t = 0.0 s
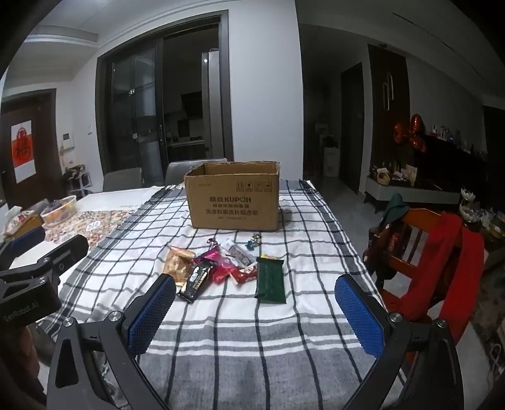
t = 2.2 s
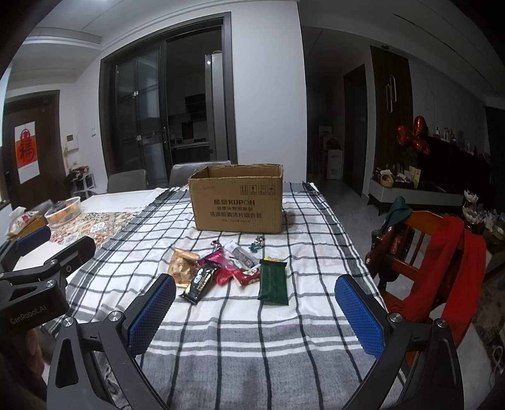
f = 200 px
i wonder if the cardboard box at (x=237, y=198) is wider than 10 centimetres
yes

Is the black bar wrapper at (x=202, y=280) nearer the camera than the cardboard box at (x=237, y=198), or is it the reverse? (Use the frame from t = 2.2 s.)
the black bar wrapper

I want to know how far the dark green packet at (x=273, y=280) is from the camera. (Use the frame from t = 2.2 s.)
32.1 centimetres

